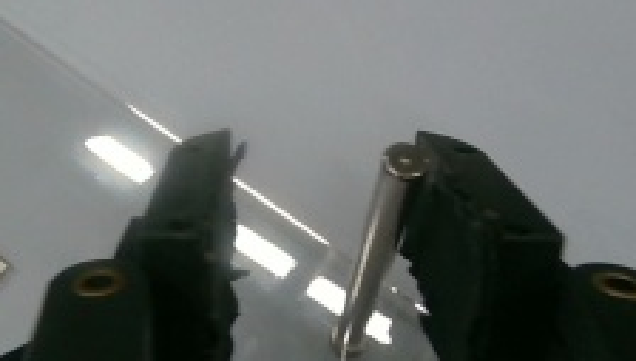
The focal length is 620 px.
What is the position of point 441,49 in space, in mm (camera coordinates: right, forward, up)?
(38, 196, 41)

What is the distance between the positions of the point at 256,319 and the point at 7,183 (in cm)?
7.9

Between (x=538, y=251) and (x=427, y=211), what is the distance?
0.73 inches

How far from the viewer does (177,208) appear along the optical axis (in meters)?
0.08

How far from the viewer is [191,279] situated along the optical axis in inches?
2.92

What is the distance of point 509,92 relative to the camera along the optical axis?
187mm

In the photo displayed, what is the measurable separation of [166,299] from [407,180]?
0.123ft

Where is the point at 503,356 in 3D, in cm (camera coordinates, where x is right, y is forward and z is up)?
(2.3, 7.9, -2.2)

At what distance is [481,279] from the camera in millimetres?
77

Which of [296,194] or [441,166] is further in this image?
[296,194]

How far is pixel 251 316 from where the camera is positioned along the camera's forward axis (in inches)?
5.68

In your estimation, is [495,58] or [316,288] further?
[495,58]

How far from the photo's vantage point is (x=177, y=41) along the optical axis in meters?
0.19

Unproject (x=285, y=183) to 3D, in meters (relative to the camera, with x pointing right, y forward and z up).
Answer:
(-0.009, 0.166, -0.001)

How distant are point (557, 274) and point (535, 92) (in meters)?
0.12

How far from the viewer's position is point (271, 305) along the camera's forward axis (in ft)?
0.48

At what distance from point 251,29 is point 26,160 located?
0.08 meters

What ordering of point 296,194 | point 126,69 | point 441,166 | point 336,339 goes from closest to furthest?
point 441,166
point 336,339
point 296,194
point 126,69

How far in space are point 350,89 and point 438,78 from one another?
27mm

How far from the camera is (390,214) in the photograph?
94 millimetres

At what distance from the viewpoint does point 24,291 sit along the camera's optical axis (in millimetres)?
144

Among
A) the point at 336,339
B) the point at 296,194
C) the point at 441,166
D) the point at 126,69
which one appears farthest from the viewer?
the point at 126,69
